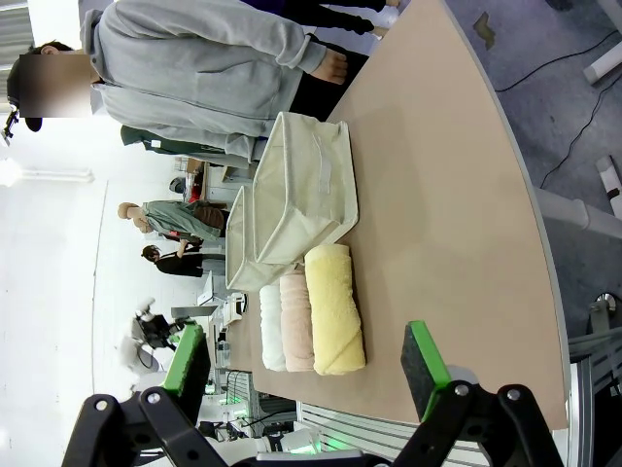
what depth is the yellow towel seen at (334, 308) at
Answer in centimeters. 54.6 cm
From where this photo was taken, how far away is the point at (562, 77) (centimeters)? 93.1 cm
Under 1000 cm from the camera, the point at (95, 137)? Yep
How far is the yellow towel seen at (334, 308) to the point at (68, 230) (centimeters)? 543.4 cm
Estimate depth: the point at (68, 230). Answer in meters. 4.469 m
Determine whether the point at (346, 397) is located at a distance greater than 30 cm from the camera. Yep
